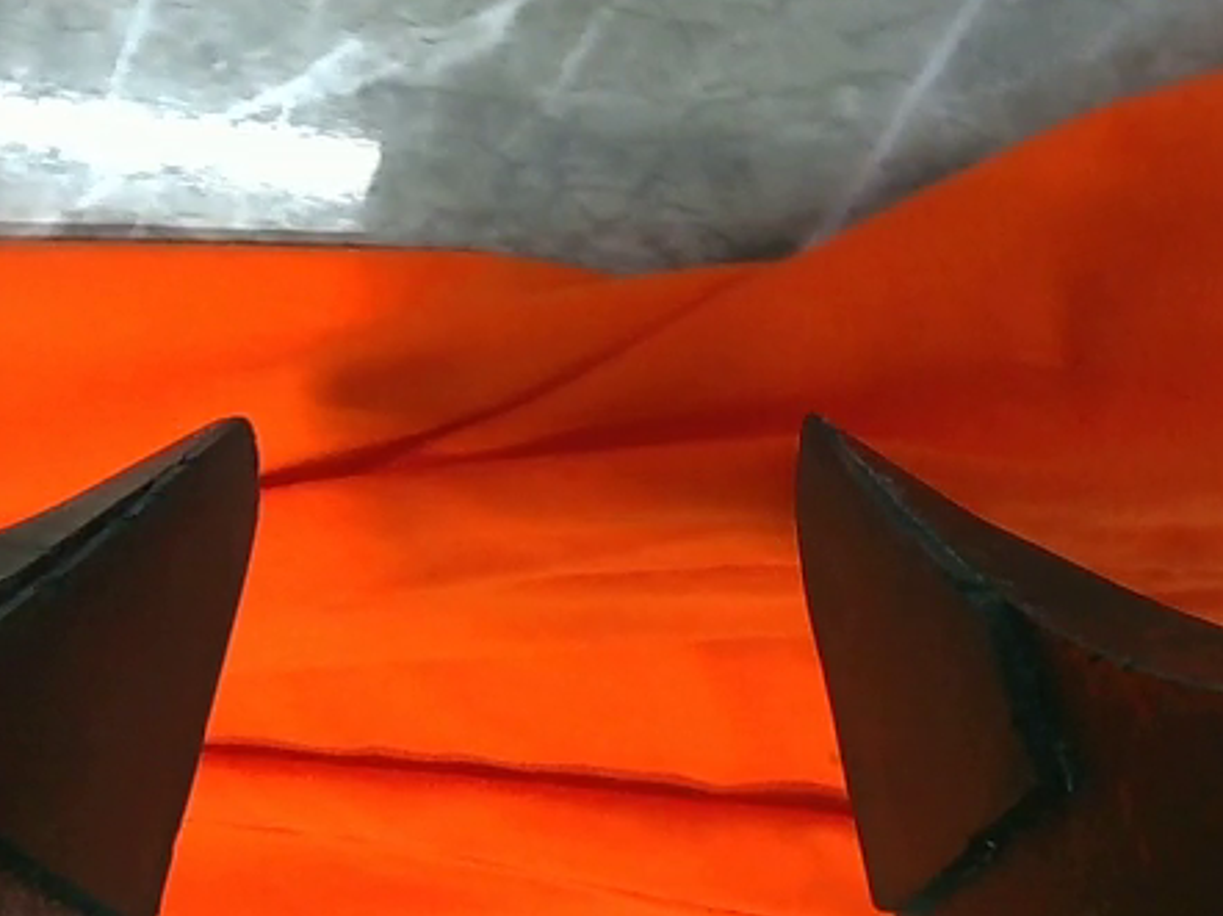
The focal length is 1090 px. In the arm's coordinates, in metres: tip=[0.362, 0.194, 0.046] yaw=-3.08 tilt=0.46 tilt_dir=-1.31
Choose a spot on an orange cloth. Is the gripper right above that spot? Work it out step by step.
Orange cloth: pixel (521, 731)
Going straight down, the gripper lands at: (538, 373)
Offset right in the picture ~ -0.005 m
Offset up in the picture ~ -0.084 m
Picture right, in the arm's axes = (cos(yaw), sin(yaw)) = (cos(-3.08), sin(-3.08)) = (-0.998, -0.062)
Picture up, in the arm's axes = (-sin(yaw), cos(yaw)) = (0.062, -0.998)
Move = offset right * picture right + offset up * picture up = -0.005 * (-0.998, -0.062) + (-0.084) * (0.062, -0.998) = (0.000, 0.084) m
Target = tip + move = (0.362, 0.194) + (0.000, 0.084) = (0.362, 0.278) m
Distance to move = sqrt(0.000**2 + 0.084**2) = 0.084 m
Lined up (within 0.02 m)? 0.084 >= 0.02, so no
